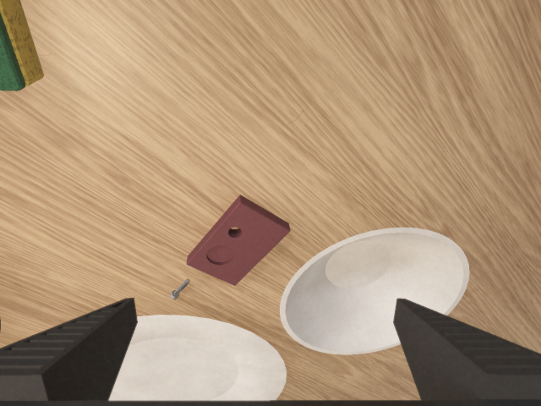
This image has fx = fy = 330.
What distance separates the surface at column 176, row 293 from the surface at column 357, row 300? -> 16.8 centimetres.
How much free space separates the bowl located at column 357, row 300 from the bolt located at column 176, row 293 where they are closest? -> 8.3 centimetres.
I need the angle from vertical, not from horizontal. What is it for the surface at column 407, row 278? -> 47 deg.
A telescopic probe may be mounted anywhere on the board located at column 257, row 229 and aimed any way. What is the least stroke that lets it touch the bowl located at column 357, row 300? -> 2.8 centimetres.
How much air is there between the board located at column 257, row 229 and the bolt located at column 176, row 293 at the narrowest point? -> 2.1 centimetres.
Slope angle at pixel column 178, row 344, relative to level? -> 0 deg.
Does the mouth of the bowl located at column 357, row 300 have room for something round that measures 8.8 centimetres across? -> Yes.
